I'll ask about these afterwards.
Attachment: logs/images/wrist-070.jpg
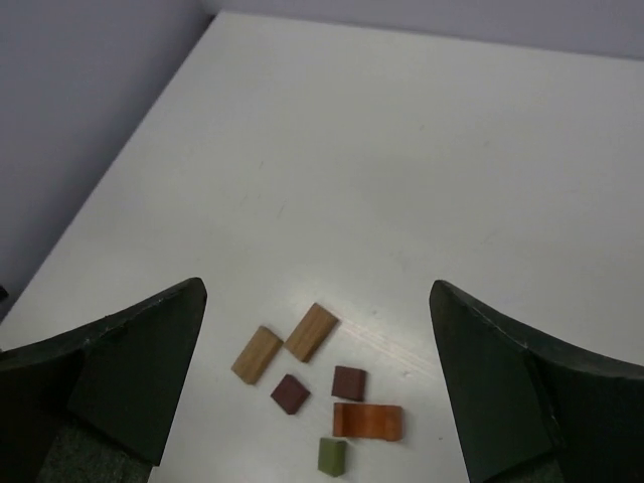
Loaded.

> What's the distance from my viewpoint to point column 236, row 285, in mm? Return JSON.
{"estimate_mm": 495}
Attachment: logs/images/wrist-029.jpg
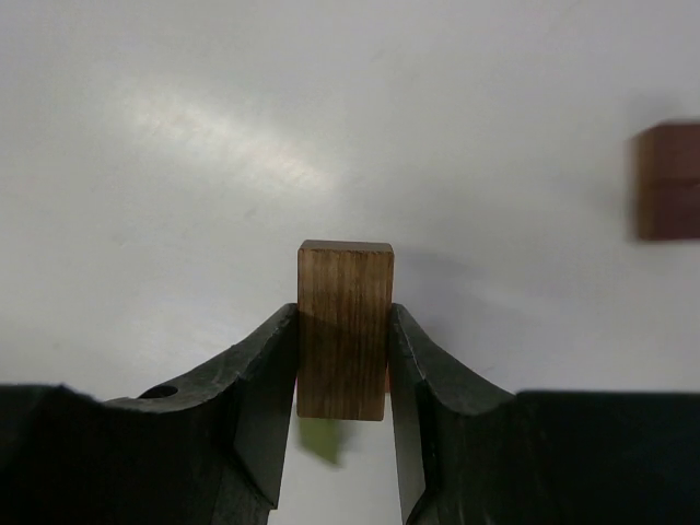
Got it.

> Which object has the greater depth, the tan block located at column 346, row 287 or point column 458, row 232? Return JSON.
{"estimate": "point column 458, row 232"}
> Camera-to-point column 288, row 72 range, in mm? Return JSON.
{"estimate_mm": 232}
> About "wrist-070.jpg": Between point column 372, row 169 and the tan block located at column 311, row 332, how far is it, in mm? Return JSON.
{"estimate_mm": 210}
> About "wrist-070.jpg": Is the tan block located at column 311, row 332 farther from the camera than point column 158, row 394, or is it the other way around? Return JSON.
{"estimate": "tan block located at column 311, row 332"}
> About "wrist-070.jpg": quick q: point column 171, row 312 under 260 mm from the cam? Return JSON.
{"estimate": true}
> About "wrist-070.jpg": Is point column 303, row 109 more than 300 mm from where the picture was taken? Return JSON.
{"estimate": true}
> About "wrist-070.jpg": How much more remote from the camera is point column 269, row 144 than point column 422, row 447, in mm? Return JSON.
{"estimate_mm": 209}
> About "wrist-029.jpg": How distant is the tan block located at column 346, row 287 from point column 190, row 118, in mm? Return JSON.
{"estimate_mm": 158}
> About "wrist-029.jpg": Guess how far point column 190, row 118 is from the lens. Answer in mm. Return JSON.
{"estimate_mm": 235}
